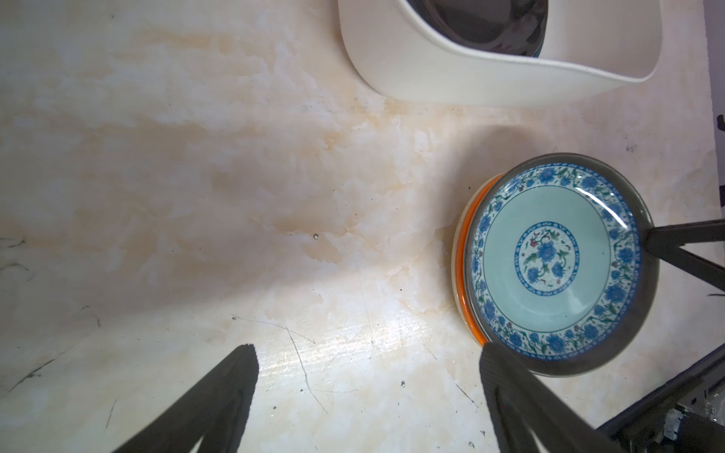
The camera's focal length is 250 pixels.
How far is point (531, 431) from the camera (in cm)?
6.9
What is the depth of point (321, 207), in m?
0.174
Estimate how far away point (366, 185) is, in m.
0.187
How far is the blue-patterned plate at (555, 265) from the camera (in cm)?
19.2
